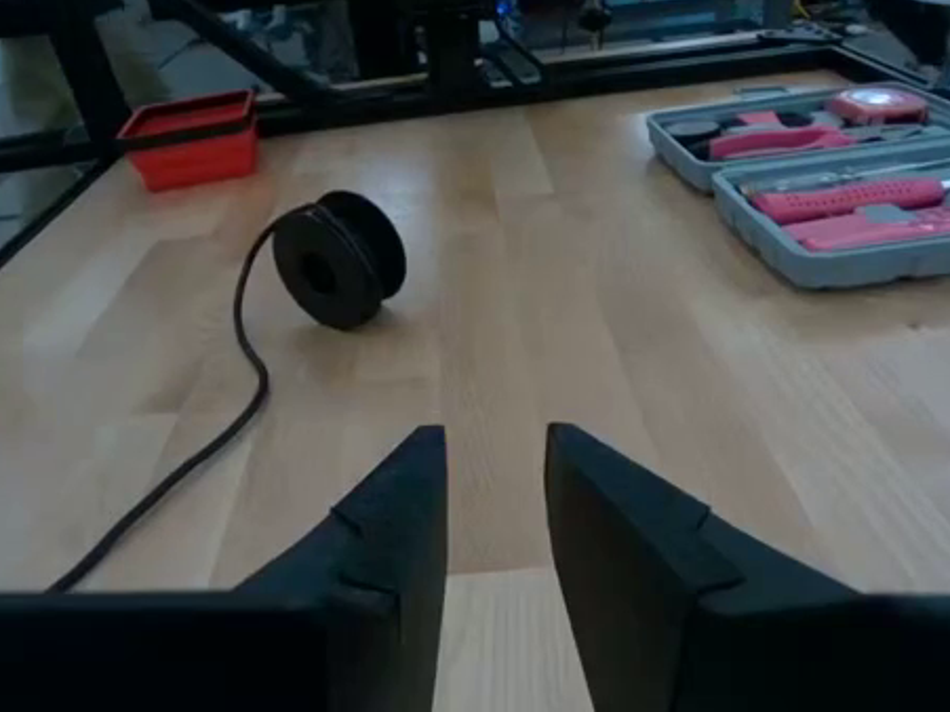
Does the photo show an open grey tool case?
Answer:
Yes.
